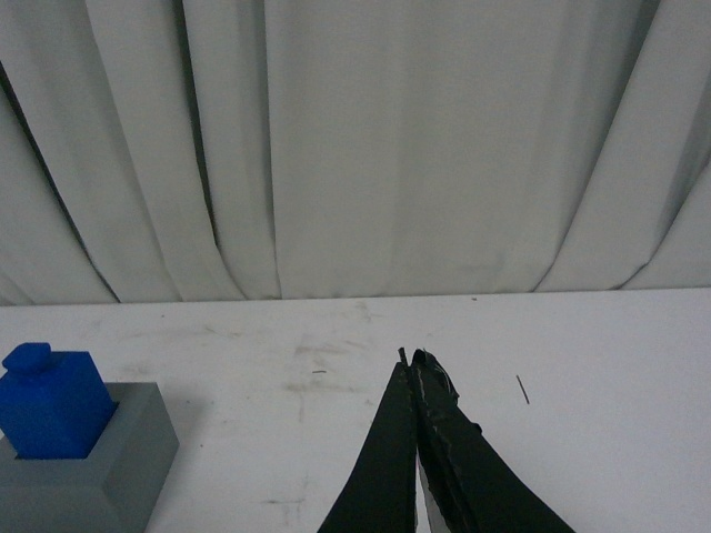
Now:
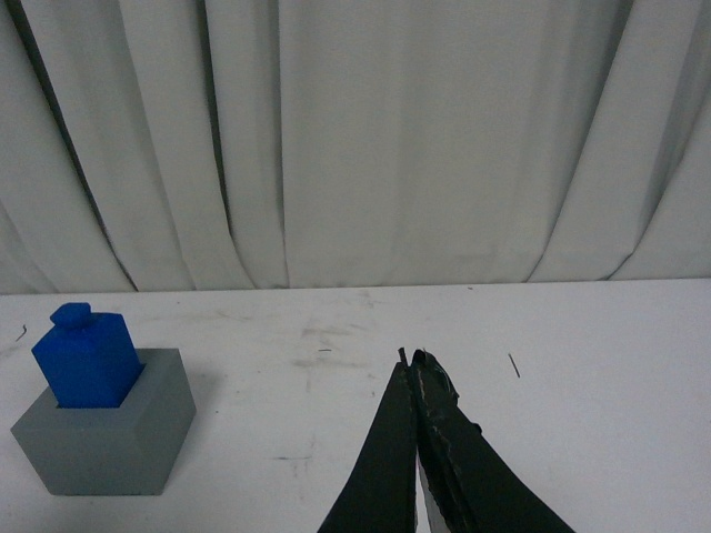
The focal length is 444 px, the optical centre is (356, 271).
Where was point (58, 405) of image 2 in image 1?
[17, 456]
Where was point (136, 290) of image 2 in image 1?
[117, 301]
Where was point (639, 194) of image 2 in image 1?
[658, 202]
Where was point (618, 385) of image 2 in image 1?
[634, 413]
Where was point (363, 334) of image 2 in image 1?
[361, 353]
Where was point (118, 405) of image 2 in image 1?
[85, 456]
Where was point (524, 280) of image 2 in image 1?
[532, 290]
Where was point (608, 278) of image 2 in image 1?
[620, 287]
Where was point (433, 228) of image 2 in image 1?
[436, 237]
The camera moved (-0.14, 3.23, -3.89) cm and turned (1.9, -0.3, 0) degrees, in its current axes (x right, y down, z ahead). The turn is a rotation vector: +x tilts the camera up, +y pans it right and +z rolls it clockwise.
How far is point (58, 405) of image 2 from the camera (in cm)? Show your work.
Match in image 1: (17, 456)
Lens distortion: small
Without the rotation = (17, 456) rotated by (-1.9, 0.3, 0) degrees = (16, 473)
Disparity in y = 473 − 405 = 68 px
Pixels from centre = 473 − 271 = 202 px
Depth = (focal length × move down − pixels from centre × move ahead) / disparity = (444 × 3.23 − 202 × (-3.89)) / 68 = (1434.12 − (-785.78)) / 68 = 2219.9 / 68 = 32.6 cm
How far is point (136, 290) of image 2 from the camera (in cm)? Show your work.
Match in image 1: (117, 301)
Lens distortion: small
Without the rotation = (117, 301) rotated by (-1.9, 0.3, 0) degrees = (119, 316)
Disparity in y = 316 − 290 = 26 px
Pixels from centre = 316 − 271 = 45 px
Depth = (focal length × move down − pixels from centre × move ahead) / disparity = (444 × 3.23 − 45 × (-3.89)) / 26 = (1434.12 − (-175.05)) / 26 = 1609.17 / 26 = 61.9 cm
